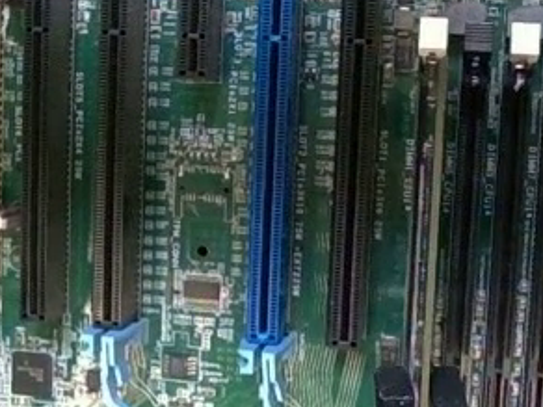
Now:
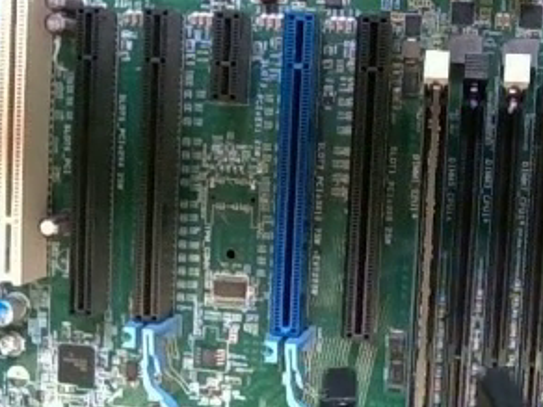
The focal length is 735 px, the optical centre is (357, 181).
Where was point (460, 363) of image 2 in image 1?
[459, 373]
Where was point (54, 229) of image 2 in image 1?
[3, 224]
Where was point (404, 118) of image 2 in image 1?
[396, 97]
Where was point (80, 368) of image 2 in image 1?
[37, 378]
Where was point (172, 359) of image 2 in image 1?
[137, 368]
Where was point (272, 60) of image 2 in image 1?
[247, 32]
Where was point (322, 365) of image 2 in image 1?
[305, 374]
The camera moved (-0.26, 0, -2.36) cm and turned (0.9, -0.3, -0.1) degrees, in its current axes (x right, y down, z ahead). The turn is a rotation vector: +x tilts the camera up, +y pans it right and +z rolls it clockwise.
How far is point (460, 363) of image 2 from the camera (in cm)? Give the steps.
Match in image 1: (459, 373)
Lens distortion: small
Without the rotation = (459, 373) rotated by (-0.9, 0.3, 0.1) degrees = (463, 386)
Disparity in y = 386 - 363 = 23 px
Pixels from centre = 386 - 181 = 205 px
Depth = (focal length · move down - pixels from centre · move ahead) / disparity = (735 · 0 - 205 · (-2.36)) / 23 = (0 - (-483.8)) / 23 = 483.8 / 23 = 21.0 cm
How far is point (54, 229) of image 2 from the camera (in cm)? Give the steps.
Match in image 1: (3, 224)
Lens distortion: small
Without the rotation = (3, 224) rotated by (-0.9, 0.3, 0.1) degrees = (7, 235)
Disparity in x = 7 - 54 = -47 px
Pixels from centre = 7 - 357 = -350 px
Depth = (focal length · move right - pixels from centre · move ahead) / disparity = (735 · (-0.26) - (-350) · (-2.36)) / (-47) = (-191.1 - 826) / (-47) = -1017.1 / (-47) = 21.6 cm
